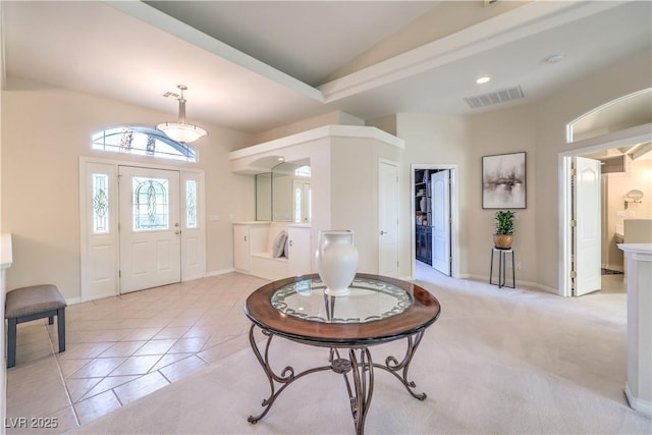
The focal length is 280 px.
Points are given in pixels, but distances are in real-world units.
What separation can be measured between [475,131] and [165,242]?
19.1 feet

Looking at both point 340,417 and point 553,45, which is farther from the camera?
point 553,45

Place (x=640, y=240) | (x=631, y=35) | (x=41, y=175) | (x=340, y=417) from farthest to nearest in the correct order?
(x=640, y=240), (x=41, y=175), (x=631, y=35), (x=340, y=417)

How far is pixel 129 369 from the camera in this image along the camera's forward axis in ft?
7.36

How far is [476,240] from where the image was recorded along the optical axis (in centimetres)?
494

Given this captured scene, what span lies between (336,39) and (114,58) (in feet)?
8.97

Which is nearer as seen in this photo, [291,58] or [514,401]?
[514,401]

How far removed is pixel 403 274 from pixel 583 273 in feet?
8.30

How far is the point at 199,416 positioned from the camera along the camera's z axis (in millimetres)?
1689

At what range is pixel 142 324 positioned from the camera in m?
3.13

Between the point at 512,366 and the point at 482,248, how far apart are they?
9.94ft

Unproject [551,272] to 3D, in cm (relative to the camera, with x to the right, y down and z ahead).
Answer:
(343, 84, 418)

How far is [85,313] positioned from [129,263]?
40.6 inches

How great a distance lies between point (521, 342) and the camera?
2.61 m

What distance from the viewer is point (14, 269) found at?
344cm

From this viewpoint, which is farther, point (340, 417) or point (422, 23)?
point (422, 23)

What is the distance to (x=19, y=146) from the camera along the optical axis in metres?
3.46

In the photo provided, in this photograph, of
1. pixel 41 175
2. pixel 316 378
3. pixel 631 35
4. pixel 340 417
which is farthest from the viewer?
pixel 41 175

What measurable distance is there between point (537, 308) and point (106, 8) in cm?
558

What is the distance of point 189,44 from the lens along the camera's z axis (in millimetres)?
2867

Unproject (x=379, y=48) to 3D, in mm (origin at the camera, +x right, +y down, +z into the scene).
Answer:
(770, -2434, 3959)

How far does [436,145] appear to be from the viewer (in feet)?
16.4

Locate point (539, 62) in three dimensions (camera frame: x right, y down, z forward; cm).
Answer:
(252, -183, 325)
